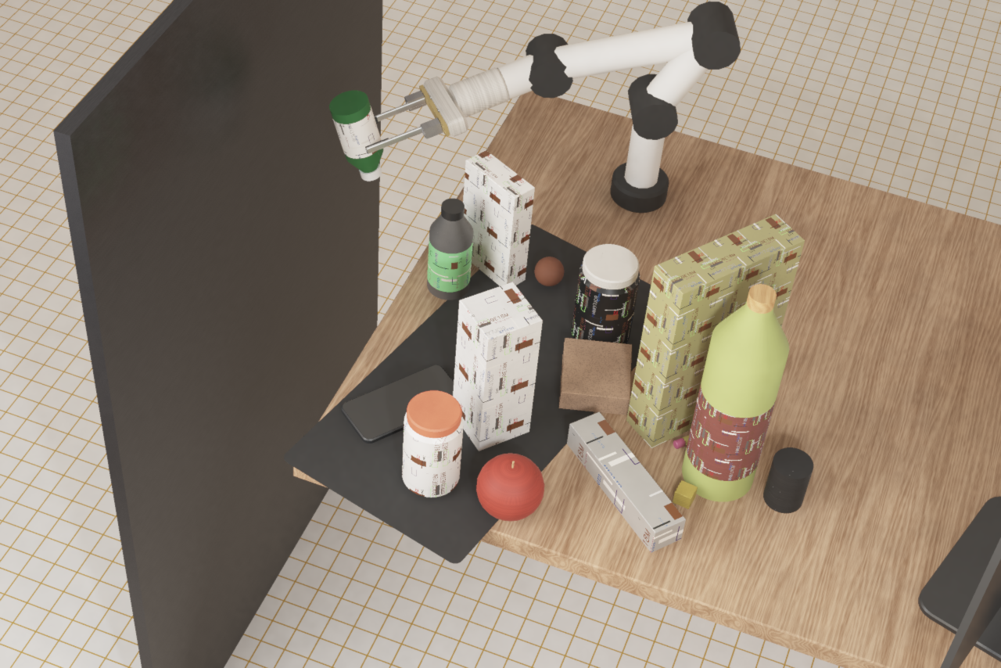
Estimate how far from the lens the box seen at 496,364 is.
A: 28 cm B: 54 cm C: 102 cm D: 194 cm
D
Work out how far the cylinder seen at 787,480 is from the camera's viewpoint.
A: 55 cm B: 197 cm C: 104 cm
B
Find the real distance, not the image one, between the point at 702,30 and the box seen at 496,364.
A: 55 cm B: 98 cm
A
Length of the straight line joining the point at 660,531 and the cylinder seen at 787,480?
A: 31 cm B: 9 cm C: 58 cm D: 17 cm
D
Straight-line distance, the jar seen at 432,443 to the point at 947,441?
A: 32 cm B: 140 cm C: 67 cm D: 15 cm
C
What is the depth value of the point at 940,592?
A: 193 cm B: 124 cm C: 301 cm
A
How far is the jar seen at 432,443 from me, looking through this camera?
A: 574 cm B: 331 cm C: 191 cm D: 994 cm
C
